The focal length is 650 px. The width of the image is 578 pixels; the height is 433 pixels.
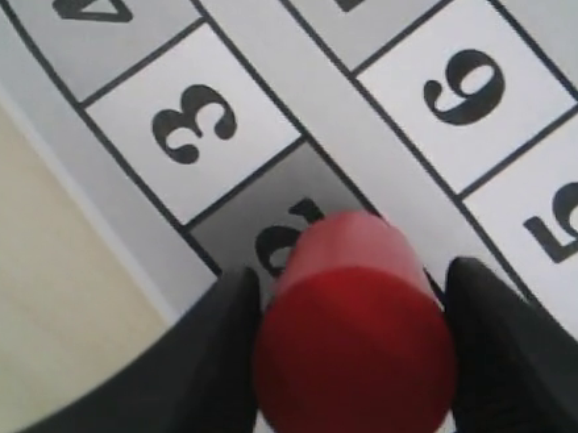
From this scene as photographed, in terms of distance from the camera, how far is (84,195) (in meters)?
0.20

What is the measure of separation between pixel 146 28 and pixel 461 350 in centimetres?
13.5

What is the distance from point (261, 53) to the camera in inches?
7.43

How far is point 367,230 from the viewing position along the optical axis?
0.14m

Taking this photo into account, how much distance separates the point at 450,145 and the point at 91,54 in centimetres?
10.9

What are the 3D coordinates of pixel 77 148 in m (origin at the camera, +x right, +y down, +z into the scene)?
(-0.062, -0.020, 0.195)

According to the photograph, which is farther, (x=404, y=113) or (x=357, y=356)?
(x=404, y=113)

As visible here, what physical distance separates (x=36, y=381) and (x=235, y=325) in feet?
0.42

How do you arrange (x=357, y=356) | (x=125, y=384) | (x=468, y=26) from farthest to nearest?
(x=468, y=26) → (x=357, y=356) → (x=125, y=384)

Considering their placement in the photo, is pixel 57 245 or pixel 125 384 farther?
pixel 57 245

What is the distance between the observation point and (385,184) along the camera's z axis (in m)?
0.19

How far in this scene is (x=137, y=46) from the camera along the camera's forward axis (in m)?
0.19

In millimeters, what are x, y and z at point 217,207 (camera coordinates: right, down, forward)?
(-21, -3, 193)

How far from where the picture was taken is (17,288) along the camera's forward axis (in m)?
0.20

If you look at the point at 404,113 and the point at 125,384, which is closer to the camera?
the point at 125,384

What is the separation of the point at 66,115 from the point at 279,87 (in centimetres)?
6.4

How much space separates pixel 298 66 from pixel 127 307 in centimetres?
8.7

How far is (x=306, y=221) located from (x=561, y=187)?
74 millimetres

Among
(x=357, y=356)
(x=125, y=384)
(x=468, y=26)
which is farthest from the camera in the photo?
(x=468, y=26)

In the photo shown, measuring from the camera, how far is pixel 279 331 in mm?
110

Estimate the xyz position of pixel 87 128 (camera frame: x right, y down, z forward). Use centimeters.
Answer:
(-5.9, -2.6, 19.5)

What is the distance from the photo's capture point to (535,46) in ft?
0.59

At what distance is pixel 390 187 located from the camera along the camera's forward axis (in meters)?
0.19
